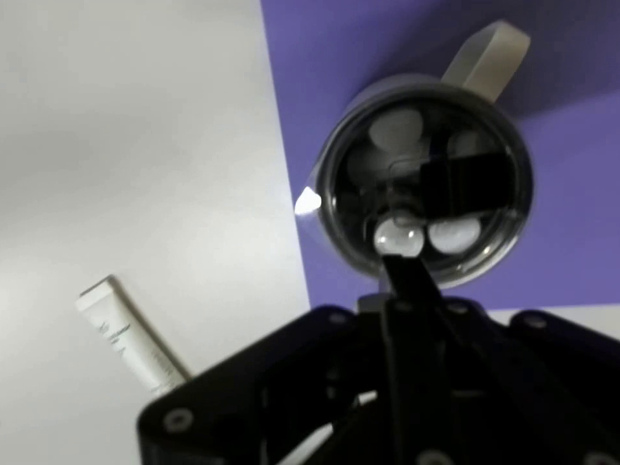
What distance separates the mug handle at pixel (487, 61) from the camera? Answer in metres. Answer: approximately 0.187 m
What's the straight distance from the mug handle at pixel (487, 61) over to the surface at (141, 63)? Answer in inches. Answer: approximately 7.6 in
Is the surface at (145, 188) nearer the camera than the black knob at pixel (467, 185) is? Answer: no
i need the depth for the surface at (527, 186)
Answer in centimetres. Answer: approximately 17.7 cm
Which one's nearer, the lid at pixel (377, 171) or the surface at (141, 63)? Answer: the lid at pixel (377, 171)
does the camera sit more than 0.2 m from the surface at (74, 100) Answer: yes
